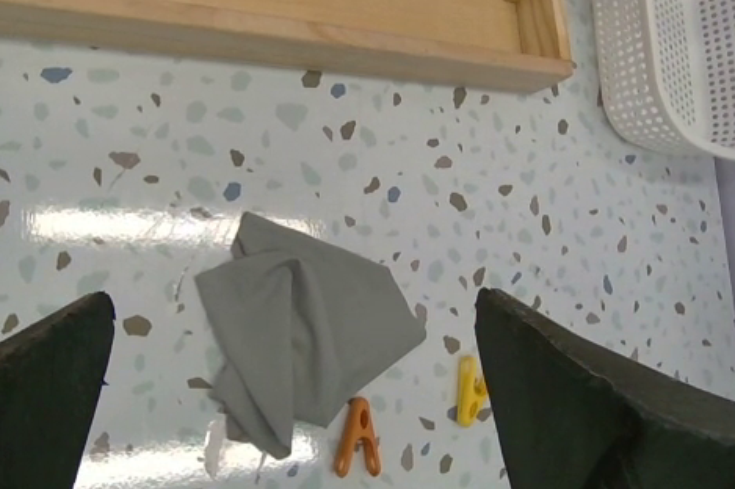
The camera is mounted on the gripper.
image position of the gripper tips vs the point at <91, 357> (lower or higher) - Higher.
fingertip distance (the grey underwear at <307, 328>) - 30.8cm.
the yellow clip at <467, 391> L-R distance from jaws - Right 12.6cm.
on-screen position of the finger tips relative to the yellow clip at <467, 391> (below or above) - Above.
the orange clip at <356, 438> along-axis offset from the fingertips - 9.1cm.
